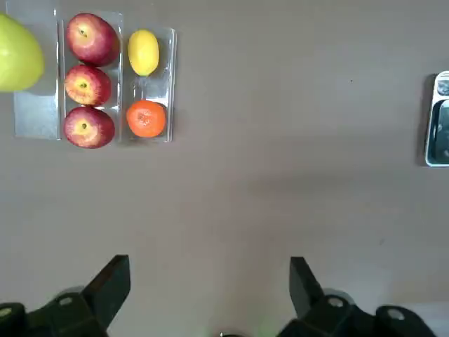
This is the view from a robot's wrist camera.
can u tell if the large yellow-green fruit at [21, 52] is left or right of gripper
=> That's left.
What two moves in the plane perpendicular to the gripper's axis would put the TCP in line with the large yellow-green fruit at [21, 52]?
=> Shift 0.290 meters left and 0.192 meters up.
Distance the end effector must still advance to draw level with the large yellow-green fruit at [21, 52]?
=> 0.254 meters forward.
